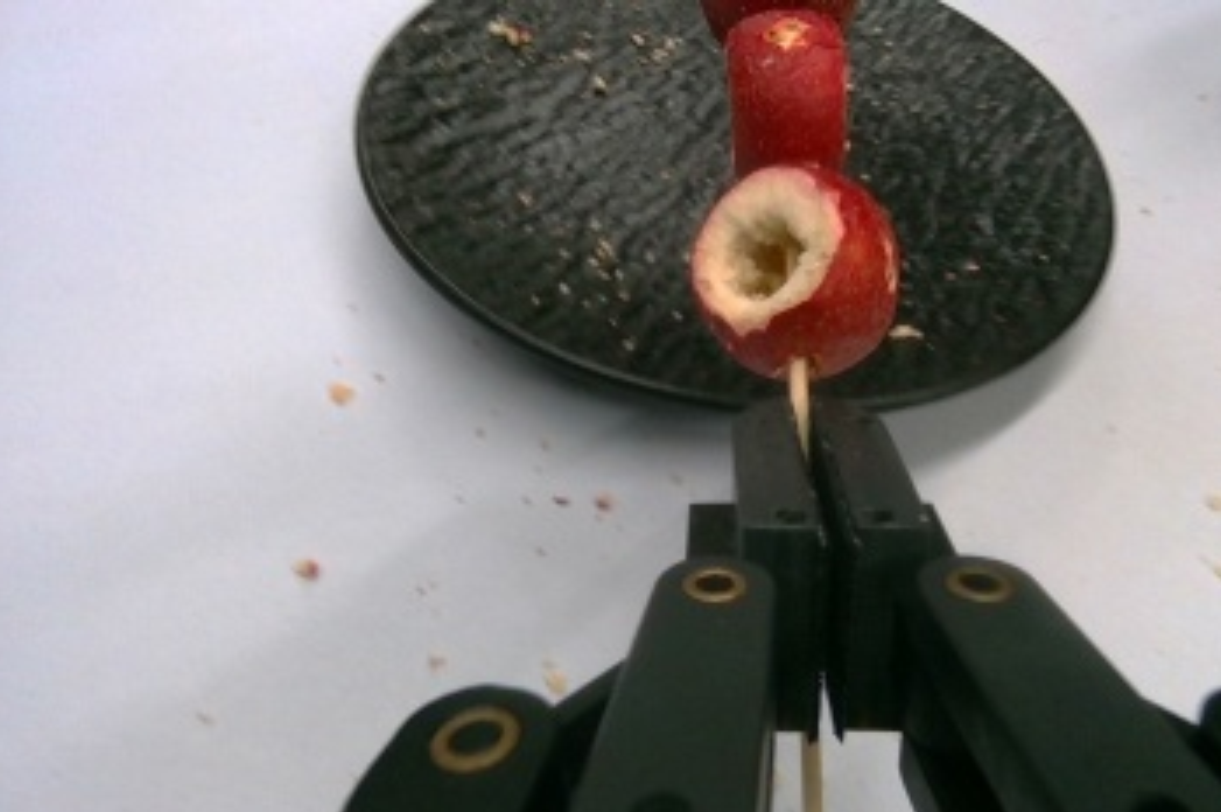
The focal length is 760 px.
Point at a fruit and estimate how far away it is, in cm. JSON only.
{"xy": [792, 246], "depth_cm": 9.9}
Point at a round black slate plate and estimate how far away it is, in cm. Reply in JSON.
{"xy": [547, 145], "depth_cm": 21.1}
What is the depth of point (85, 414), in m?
0.16
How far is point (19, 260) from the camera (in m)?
0.18
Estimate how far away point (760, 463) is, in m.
0.09
